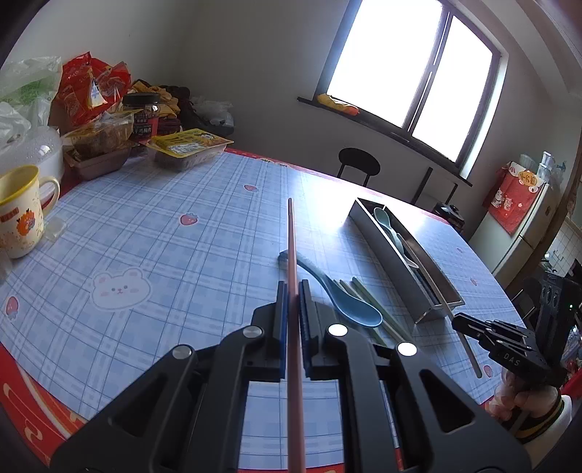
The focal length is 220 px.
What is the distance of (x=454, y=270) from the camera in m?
0.42

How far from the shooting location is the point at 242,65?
3.188 feet

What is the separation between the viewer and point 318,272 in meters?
0.25

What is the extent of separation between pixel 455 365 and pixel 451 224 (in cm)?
133.7

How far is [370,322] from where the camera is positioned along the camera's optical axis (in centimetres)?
21.1

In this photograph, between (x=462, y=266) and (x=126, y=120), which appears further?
(x=462, y=266)

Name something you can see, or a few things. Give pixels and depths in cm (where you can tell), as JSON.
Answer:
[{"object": "pink chopstick", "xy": [291, 251]}, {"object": "yellow mug", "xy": [18, 215]}, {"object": "checked tablecloth", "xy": [164, 237], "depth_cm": 24.2}]

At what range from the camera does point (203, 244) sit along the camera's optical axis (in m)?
0.26

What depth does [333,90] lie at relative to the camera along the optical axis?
3.913 feet

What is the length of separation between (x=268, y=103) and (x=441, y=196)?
1466 millimetres

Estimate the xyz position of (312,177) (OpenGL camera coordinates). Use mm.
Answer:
(58, 149, -583)

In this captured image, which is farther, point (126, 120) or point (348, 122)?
point (348, 122)

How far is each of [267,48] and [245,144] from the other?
60.7 cm

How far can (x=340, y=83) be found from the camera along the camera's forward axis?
116.5 cm

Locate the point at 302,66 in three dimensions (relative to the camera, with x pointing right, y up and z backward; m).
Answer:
(0.062, 0.939, -1.007)

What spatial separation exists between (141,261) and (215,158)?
1.165ft

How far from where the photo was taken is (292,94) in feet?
3.58

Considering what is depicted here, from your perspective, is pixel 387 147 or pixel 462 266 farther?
pixel 387 147
